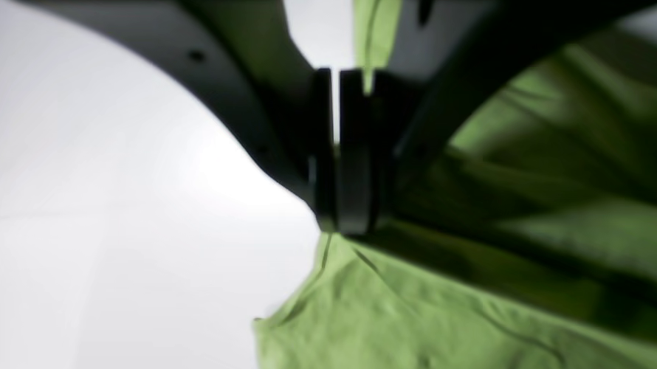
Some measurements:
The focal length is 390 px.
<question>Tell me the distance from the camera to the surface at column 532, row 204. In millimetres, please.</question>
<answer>The surface at column 532, row 204 sits about 174 millimetres away.</answer>
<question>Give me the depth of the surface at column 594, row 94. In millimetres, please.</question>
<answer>159 millimetres.</answer>
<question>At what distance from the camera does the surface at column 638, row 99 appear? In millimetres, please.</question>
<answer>About 152 millimetres.</answer>
